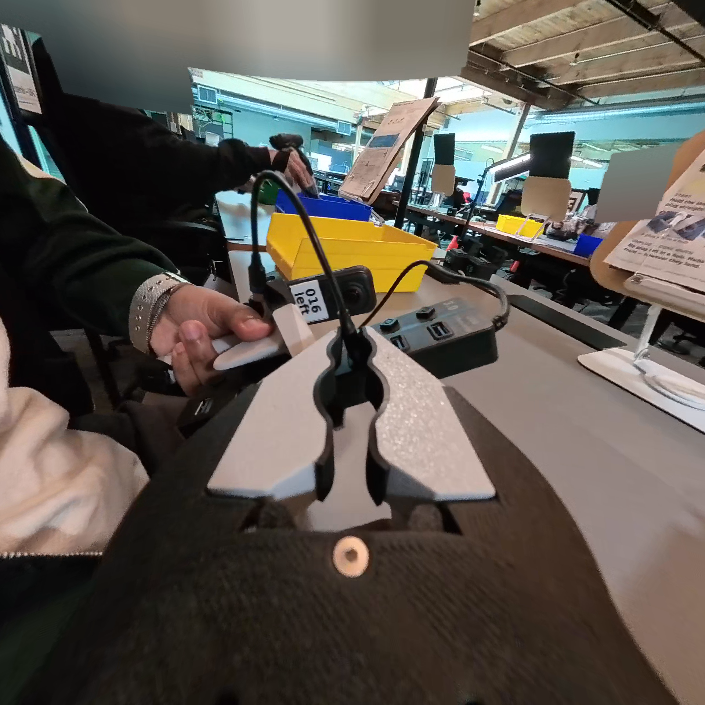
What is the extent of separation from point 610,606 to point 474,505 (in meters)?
0.023

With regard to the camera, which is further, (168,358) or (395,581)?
(168,358)

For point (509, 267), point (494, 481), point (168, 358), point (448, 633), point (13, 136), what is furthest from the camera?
point (509, 267)

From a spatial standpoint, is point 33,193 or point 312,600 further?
point 33,193

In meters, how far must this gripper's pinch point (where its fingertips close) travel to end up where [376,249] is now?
0.413

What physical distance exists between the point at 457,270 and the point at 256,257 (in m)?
0.749

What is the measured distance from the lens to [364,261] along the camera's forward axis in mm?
535

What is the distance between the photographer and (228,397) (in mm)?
167

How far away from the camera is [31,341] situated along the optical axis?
241 millimetres

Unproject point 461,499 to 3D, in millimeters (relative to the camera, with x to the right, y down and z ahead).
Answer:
(23, 31, 63)

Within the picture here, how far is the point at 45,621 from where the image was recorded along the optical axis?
0.439 feet

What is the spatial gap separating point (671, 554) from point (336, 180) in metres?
5.600

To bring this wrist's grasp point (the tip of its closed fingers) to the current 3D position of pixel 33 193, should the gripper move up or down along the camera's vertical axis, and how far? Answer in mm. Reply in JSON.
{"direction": "up", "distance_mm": 121}

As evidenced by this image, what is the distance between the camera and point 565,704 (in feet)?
0.120

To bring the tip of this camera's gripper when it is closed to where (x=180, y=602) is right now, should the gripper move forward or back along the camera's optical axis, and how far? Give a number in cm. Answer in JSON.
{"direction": "back", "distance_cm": 10.8}

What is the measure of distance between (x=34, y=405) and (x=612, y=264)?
25.40 inches

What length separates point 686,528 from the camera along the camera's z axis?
0.785 feet

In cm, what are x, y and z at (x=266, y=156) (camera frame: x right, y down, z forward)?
(-23.7, -54.2, 81.9)

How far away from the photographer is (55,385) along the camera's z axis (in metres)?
0.273

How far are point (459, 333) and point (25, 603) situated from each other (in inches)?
9.20

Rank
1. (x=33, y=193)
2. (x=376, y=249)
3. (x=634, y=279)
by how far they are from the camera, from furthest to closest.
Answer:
(x=376, y=249), (x=634, y=279), (x=33, y=193)

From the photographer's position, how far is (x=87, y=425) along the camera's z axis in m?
0.311

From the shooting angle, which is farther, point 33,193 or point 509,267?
point 509,267

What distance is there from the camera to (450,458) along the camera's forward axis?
0.071 meters

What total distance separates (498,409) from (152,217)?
40.20 inches

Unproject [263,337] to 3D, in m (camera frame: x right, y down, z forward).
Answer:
(-0.055, -0.009, 0.182)

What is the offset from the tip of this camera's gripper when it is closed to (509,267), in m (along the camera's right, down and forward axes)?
(1.694, -0.905, 3.046)
